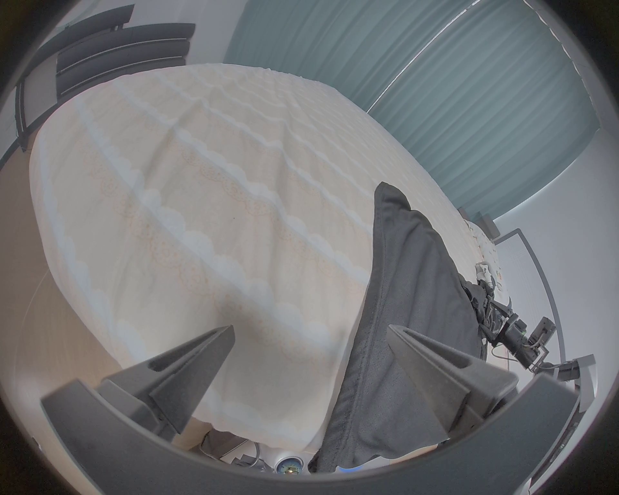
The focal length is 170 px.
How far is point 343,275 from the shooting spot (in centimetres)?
16.0

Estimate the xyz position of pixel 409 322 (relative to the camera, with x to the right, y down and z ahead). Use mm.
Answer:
(117, 87, 168)

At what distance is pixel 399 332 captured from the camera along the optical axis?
7.6cm

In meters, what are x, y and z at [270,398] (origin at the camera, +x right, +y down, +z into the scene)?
(-0.025, 0.098, 0.084)

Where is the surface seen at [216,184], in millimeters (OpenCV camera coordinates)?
(-81, -55, 130)

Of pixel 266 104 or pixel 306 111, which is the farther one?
pixel 306 111

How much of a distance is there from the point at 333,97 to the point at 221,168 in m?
0.806

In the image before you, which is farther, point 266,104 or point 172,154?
point 266,104

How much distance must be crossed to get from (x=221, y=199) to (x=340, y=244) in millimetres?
123

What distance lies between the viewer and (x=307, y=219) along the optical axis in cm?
16.9

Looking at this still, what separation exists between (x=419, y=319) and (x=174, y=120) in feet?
1.268

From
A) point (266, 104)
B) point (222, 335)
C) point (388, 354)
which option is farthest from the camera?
point (266, 104)

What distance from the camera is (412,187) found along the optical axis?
464 mm

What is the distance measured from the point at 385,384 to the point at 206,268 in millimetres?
179

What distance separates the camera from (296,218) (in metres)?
0.161

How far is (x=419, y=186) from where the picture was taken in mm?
535

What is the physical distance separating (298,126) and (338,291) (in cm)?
28.4

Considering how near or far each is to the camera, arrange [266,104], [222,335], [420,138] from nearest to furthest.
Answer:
[222,335] < [266,104] < [420,138]

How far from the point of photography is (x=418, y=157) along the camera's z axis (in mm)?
1245

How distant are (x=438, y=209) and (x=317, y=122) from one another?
565 mm

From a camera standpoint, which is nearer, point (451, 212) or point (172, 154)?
point (172, 154)

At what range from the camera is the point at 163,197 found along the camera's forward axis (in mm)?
100

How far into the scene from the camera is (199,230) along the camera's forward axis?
0.107 metres
